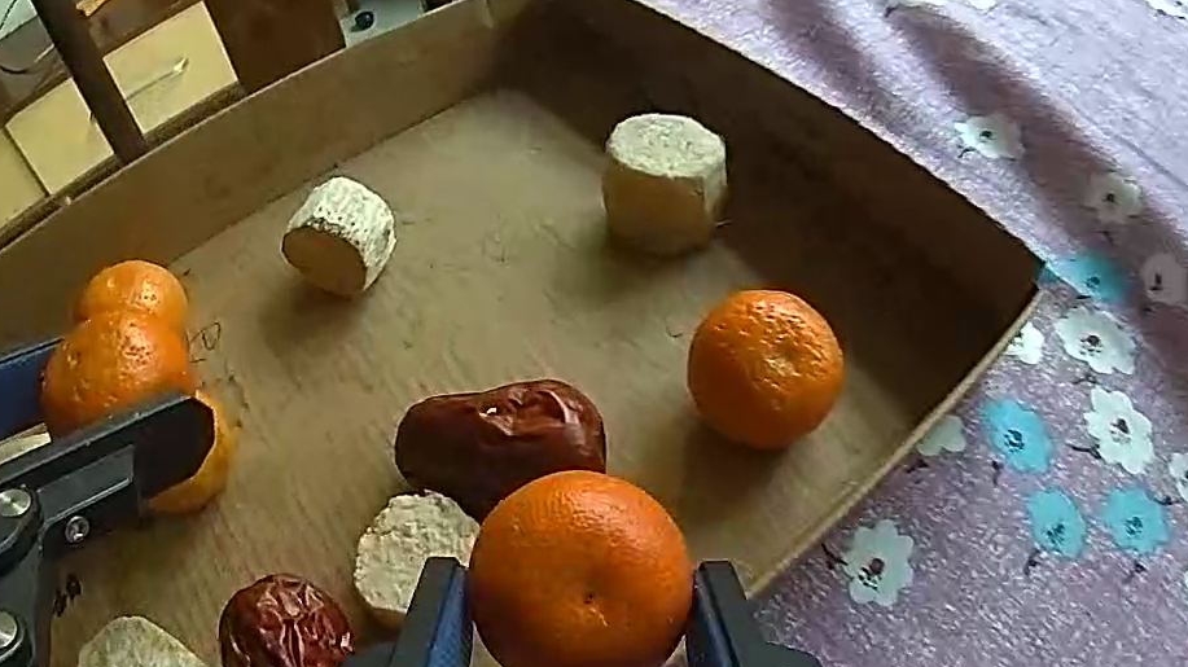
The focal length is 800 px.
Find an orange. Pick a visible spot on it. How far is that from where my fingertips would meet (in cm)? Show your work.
Where the fingertips would meet: at (578, 593), depth ~ 12.9 cm
Orange: at (579, 570), depth ~ 10.6 cm
Forward = object depth - fingertip depth = 10.6 - 12.9 = -2.3 cm
Right of the fingertips ~ 0.0 cm
Down from the fingertips ~ -1.0 cm
Total distance = sqrt(forward**2 + right**2 + down**2) = sqrt((-2.3)**2 + 0.0**2 + (-1.0)**2) = 2.5 cm
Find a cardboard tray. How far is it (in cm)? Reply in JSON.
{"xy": [478, 114], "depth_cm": 27.4}
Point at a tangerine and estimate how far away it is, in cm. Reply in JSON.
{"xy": [118, 360], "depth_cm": 13.9}
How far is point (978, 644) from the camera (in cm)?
16.0
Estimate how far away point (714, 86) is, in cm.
23.8
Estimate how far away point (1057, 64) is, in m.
0.28
